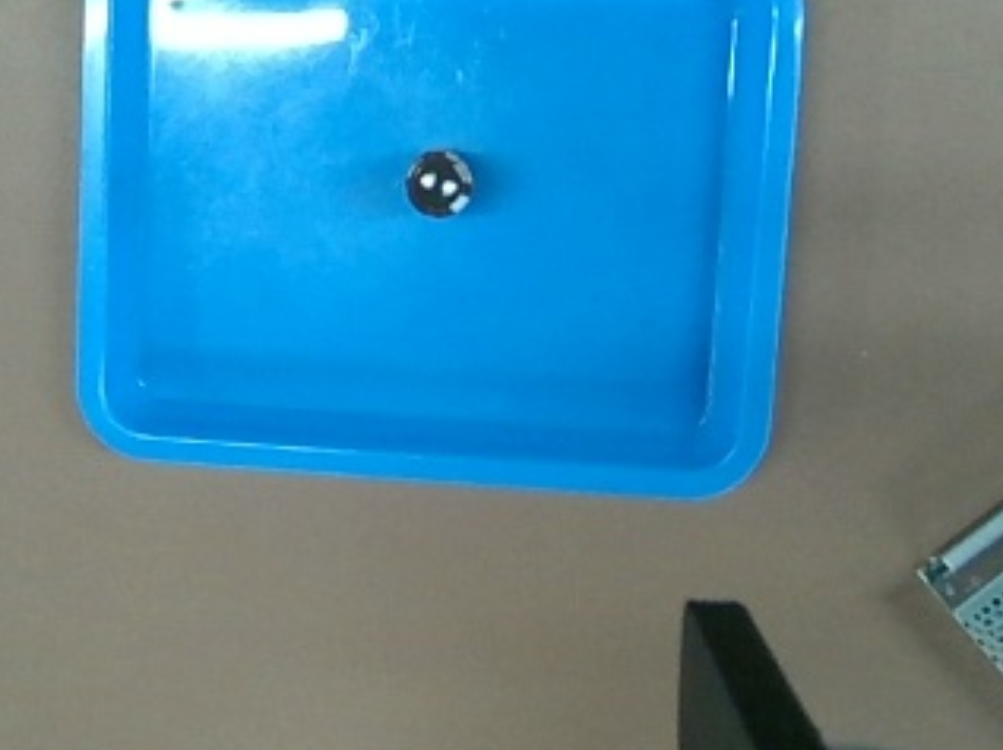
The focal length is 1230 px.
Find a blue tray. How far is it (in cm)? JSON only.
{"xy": [571, 333], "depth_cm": 60.7}
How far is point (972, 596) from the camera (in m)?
0.575
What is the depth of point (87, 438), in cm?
62.8
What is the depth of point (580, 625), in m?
0.621
